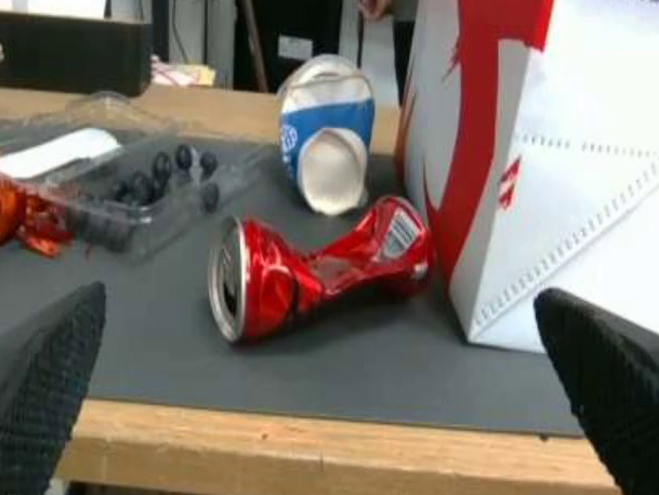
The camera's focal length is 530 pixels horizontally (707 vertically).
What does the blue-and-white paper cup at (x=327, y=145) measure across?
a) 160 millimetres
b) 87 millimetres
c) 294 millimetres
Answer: b
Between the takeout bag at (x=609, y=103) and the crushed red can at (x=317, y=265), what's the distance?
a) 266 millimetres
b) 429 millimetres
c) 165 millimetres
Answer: c
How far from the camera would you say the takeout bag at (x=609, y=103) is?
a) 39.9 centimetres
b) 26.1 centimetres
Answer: b
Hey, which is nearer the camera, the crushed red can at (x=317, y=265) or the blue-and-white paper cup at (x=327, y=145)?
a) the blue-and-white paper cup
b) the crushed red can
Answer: b
